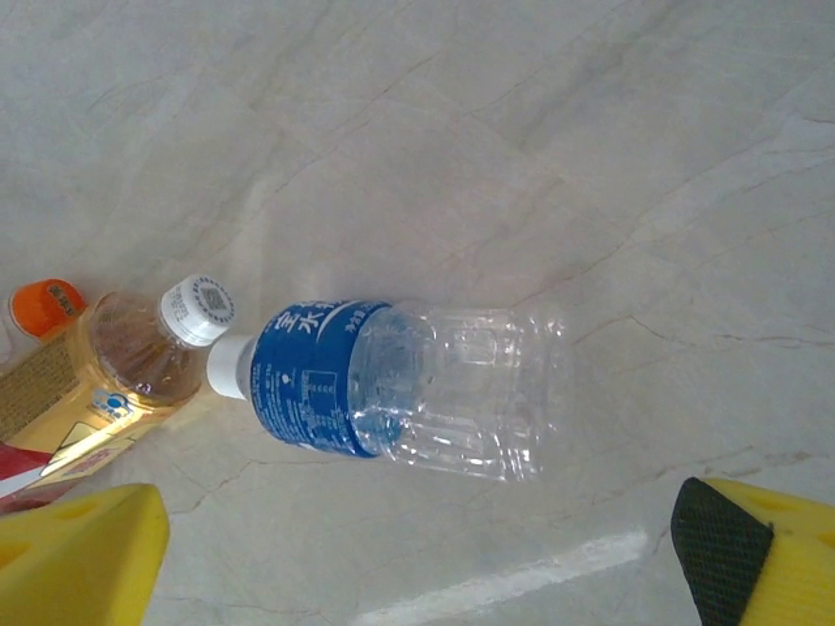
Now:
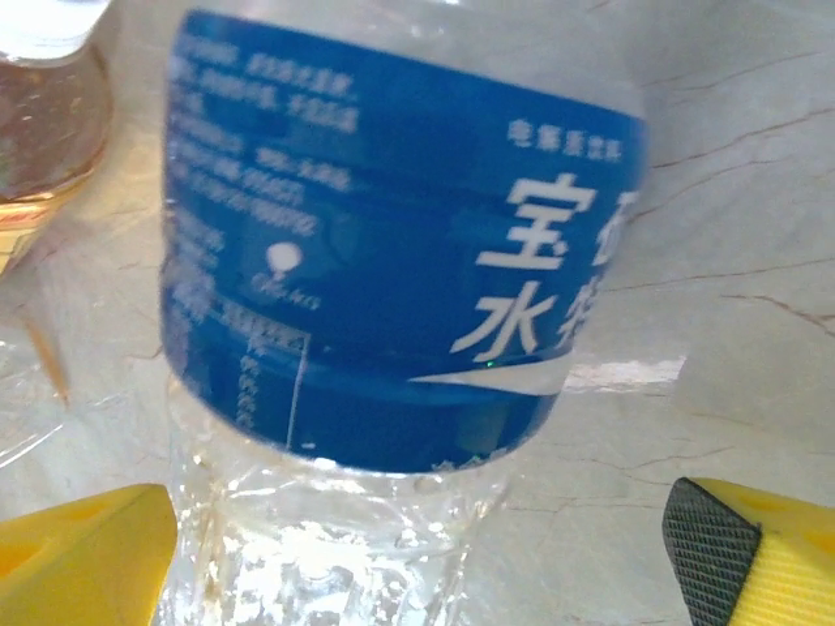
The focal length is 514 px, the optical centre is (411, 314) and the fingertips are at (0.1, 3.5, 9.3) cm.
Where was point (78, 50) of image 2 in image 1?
[205, 342]
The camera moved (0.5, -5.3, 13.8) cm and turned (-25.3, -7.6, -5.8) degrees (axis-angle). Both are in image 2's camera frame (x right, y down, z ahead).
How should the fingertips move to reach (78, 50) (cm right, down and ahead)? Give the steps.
Match in image 1: (205, 342)
Lens distortion: small
Without the rotation = (205, 342) rotated by (25.3, 7.6, 5.8) degrees = (278, 89)
Shift in x = 278 - 78 = 200 px
Pixels from centre = 278 - 411 = -133 px
Depth = (focal length * move right - pixels from centre * move ahead) / shift = (514 * 0.5 - (-133) * 13.8) / 200 = (257 - (-1835.4)) / 200 = 2092.4 / 200 = 10.5 cm
Right of the camera = (x - centre x) * depth / focal length = (78 - 411) * 10.5 / 514 = -6.8 cm
Down from the camera = (y - centre y) * depth / focal length = (50 - 314) * 10.5 / 514 = -5.4 cm
From the fingertips = (right, down, depth) - fingertips = (-6.8, -5.4, 10.5) - (0.1, 3.5, 9.3) = (-6.9, -8.9, 1.2) cm
Between the fingers? no
